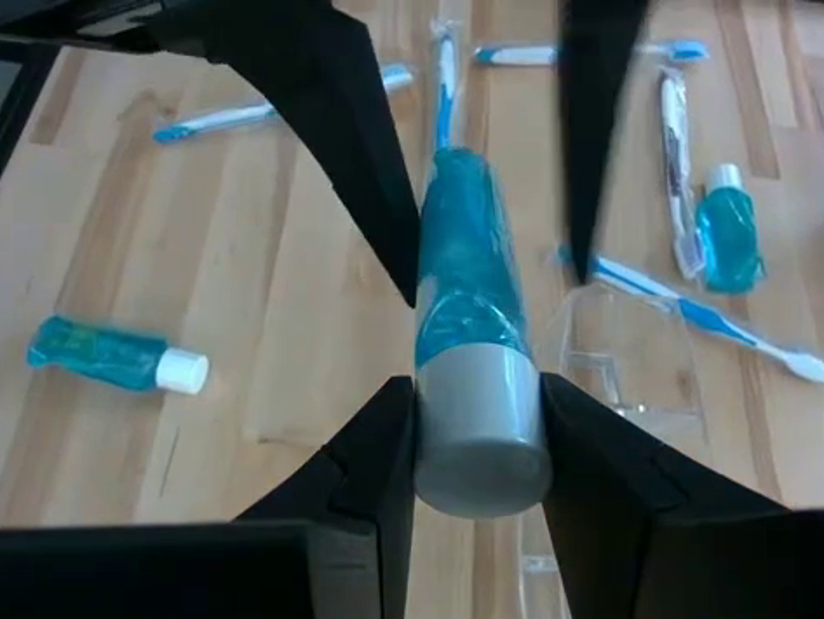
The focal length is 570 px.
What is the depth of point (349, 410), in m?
0.323
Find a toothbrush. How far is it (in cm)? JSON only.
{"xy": [251, 114], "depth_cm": 39.5}
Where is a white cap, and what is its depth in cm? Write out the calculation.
Pixel: (182, 367)
Endpoints: (157, 365), (206, 378)
Size in the image = sqrt((206 - 157)**2 + (378 - 365)**2) = 51 px
Actual size ~ 2.6 cm
Depth = focal length * actual size / size in the image = 570 * 2.6 / 51 = 29.1 cm
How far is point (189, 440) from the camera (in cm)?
31.0
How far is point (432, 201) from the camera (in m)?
0.138
